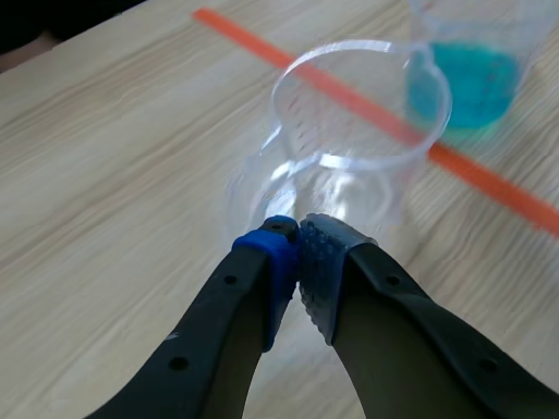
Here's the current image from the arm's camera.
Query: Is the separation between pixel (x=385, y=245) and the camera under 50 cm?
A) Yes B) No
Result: A
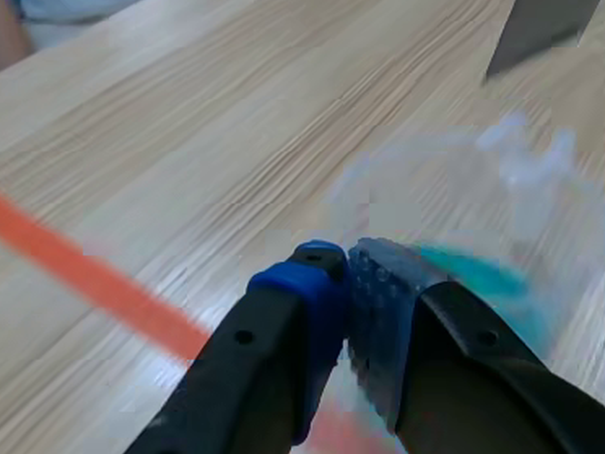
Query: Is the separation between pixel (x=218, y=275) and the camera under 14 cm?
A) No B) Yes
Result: A
